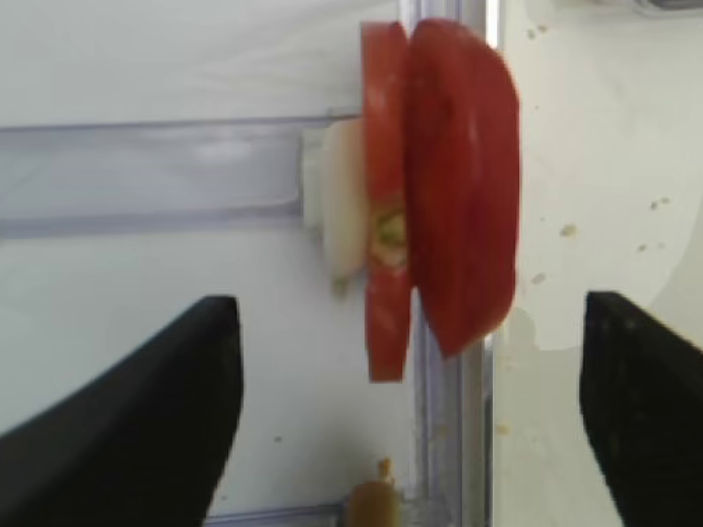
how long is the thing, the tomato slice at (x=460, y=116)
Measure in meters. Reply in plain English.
The estimate for the length of the tomato slice at (x=460, y=116) is 0.078 m.
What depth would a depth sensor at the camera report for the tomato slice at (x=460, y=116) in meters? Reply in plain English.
In this image, the depth of the tomato slice at (x=460, y=116) is roughly 0.153 m.
